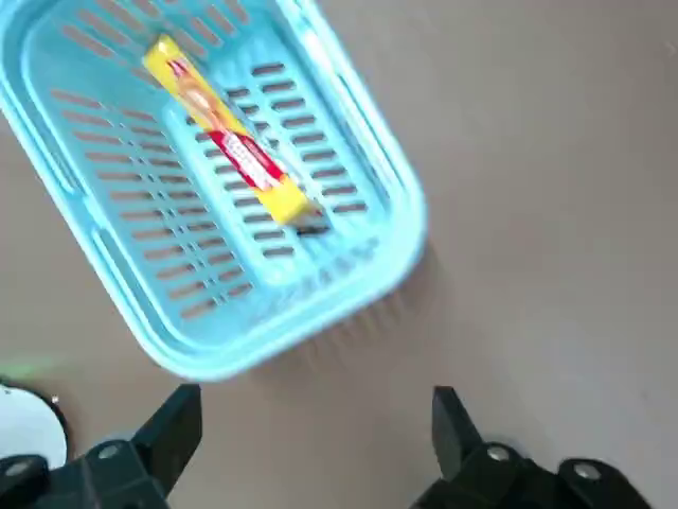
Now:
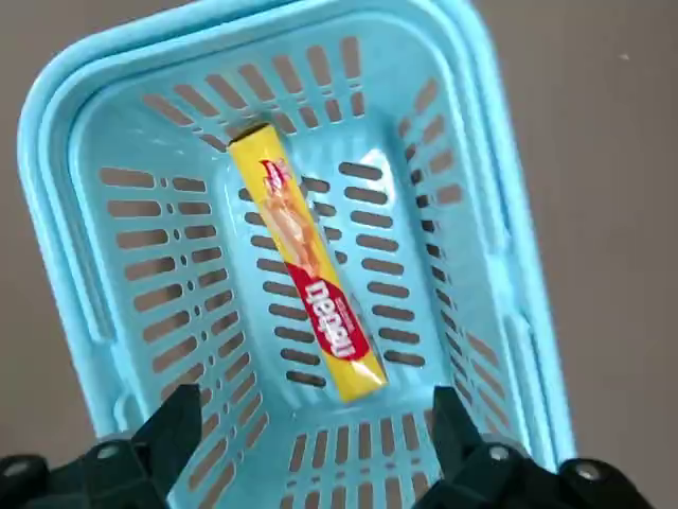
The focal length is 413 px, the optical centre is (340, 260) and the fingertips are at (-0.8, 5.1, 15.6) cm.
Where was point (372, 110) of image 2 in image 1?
[255, 13]
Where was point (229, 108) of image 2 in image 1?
[131, 32]
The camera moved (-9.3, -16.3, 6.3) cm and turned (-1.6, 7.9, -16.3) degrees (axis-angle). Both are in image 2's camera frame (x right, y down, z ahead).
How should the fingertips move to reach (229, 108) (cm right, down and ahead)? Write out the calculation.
Match in image 1: (131, 32)
Lens distortion: small
Without the rotation = (131, 32) rotated by (1.6, -7.9, 16.3) degrees = (134, -64)
Parallax in y = -64 - 108 = -172 px
Pixels from centre = -64 - 260 = -324 px
Depth = (focal length * move down - pixels from centre * move ahead) / parallax = (413 * (-16.3) - (-324) * 6.3) / (-172) = (-6731.9 - (-2041.2)) / (-172) = -4690.7 / (-172) = 27.3 cm
Right of the camera = (x - centre x) * depth / focal length = (229 - 340) * 27.3 / 413 = -7.3 cm
Down from the camera = (y - centre y) * depth / focal length = (108 - 260) * 27.3 / 413 = -10.0 cm
Offset = (right, down, depth) - fingertips = (-7.3, -10.0, 27.3) - (-0.8, 5.1, 15.6) = (-6.5, -15.1, 11.7) cm
Would closing now pinch that exact spot? no
